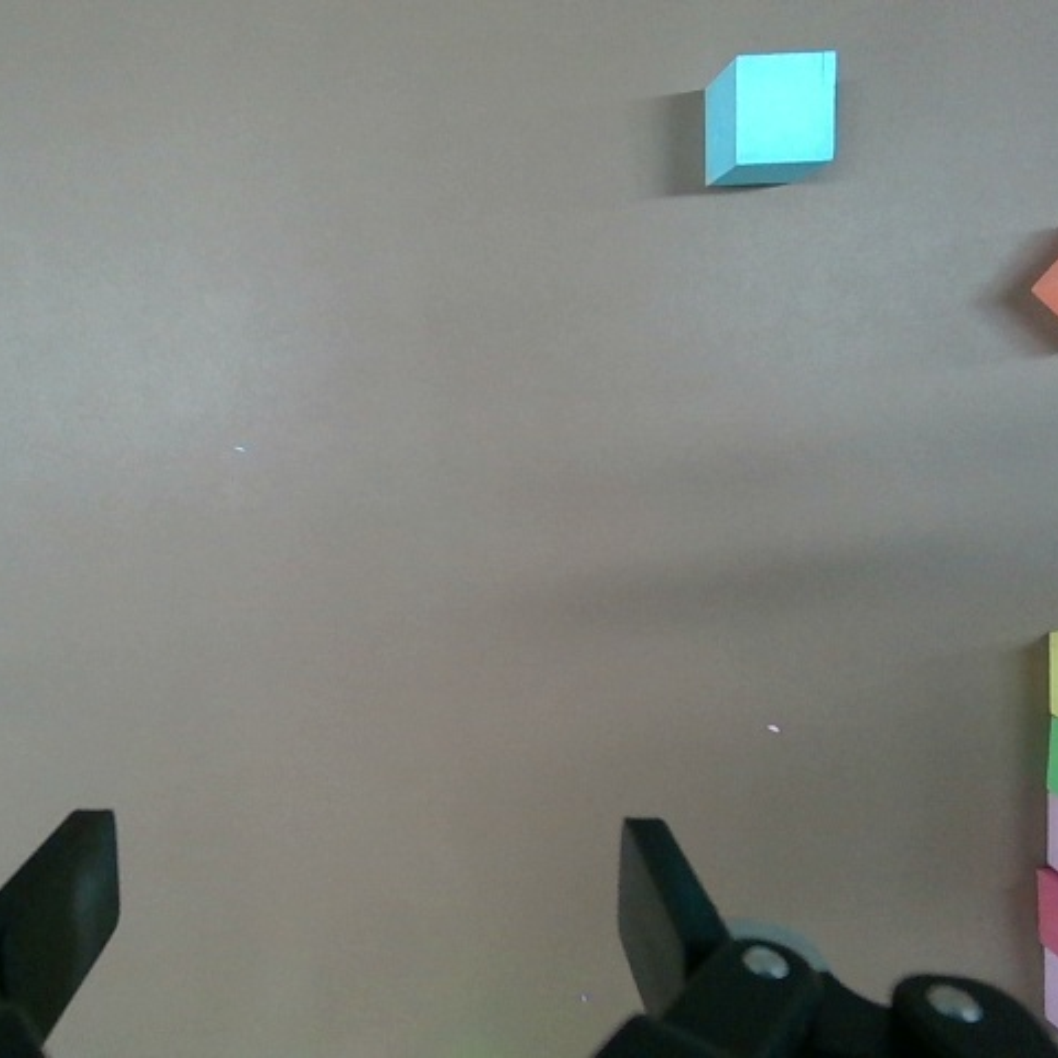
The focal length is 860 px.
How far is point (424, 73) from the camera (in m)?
0.556
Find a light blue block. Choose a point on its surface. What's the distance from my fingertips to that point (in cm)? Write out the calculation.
Where the fingertips would meet: pixel (370, 861), depth ≈ 16.4 cm
Light blue block: pixel (772, 104), depth ≈ 50.3 cm
Ahead = object depth - fingertip depth = 50.3 - 16.4 = 33.9 cm
Right of the fingertips ≈ 21.7 cm
Down from the fingertips ≈ -32.0 cm
Distance = √(ahead² + right² + down²) = √(33.9² + 21.7² + (-32.0)²) = 51.4 cm
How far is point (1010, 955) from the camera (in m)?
0.662
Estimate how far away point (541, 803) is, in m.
0.639
